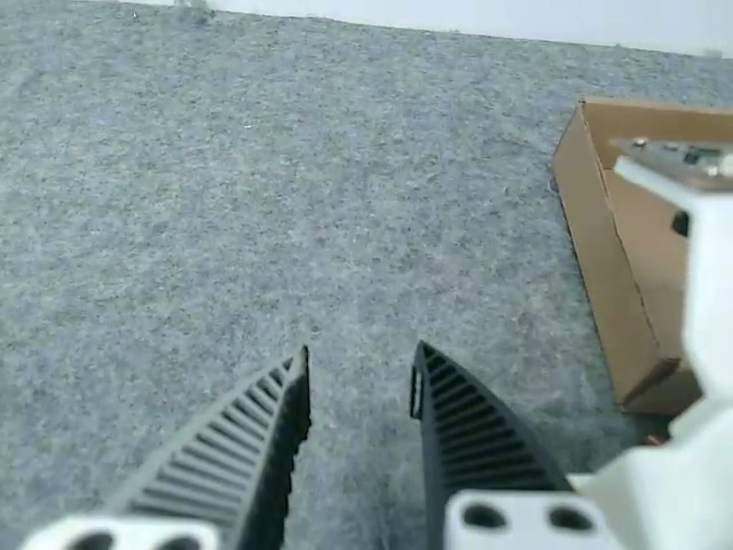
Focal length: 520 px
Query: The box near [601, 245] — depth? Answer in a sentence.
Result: Its depth is about 0.211 meters.
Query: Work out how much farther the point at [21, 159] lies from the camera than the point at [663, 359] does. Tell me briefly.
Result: Approximately 0.079 meters.
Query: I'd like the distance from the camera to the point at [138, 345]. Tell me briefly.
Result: 0.197 meters, roughly.
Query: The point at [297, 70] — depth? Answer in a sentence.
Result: It's about 0.290 meters away.
